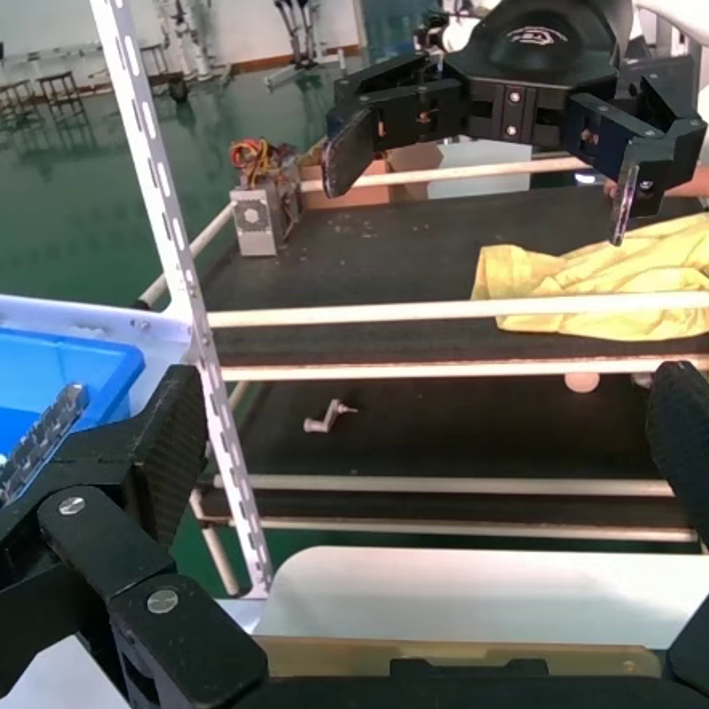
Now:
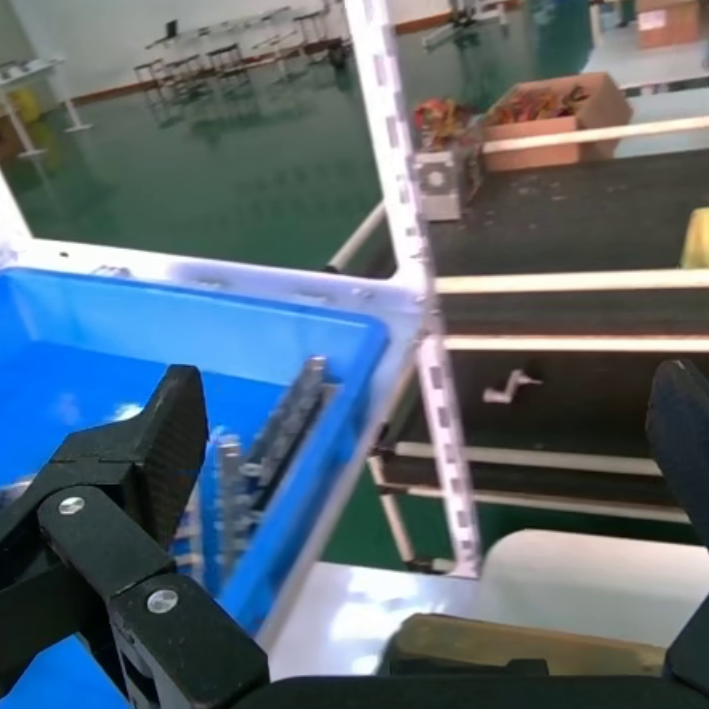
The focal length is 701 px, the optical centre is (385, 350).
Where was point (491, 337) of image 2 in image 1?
[296, 367]
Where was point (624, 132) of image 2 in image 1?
[431, 175]
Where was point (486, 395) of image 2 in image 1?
[306, 425]
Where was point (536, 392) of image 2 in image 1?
[353, 420]
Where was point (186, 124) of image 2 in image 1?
[14, 152]
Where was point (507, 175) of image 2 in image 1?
[324, 213]
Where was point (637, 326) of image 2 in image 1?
[429, 353]
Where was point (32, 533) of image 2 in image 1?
on the gripper
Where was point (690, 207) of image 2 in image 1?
[479, 246]
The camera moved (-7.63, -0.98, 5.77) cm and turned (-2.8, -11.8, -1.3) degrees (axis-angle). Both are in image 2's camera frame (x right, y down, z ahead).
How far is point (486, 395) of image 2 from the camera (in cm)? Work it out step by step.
Match in image 1: (306, 425)
Lens distortion: small
Corrected for the turn = (306, 425) rotated by (2.8, 11.8, 1.3) degrees = (450, 390)
Shift in x = 450 - 486 = -36 px
Pixels from centre = 450 - 385 = 65 px
Depth = (focal length × move right - pixels from centre × move ahead) / shift = (701 × (-7.63) - 65 × 5.77) / (-36) = (-5348.63 - 375.05) / (-36) = -5723.68 / (-36) = 159.0 cm
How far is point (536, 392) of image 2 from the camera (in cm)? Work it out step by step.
Match in image 1: (353, 420)
Lens distortion: small
Corrected for the turn = (353, 420) rotated by (2.8, 11.8, 1.3) degrees = (497, 387)
Shift in x = 497 - 536 = -39 px
Pixels from centre = 497 - 385 = 112 px
Depth = (focal length × move right - pixels from centre × move ahead) / shift = (701 × (-7.63) - 112 × 5.77) / (-39) = (-5348.63 - 646.24) / (-39) = -5994.87 / (-39) = 153.7 cm
